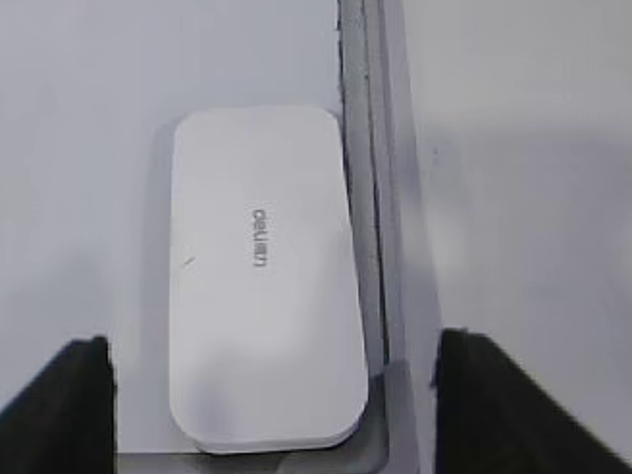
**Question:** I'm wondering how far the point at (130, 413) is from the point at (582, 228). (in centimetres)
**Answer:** about 18.5 centimeters

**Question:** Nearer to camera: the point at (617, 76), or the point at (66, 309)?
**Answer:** the point at (66, 309)

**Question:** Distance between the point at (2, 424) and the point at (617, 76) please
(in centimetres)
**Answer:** about 37.1 centimeters

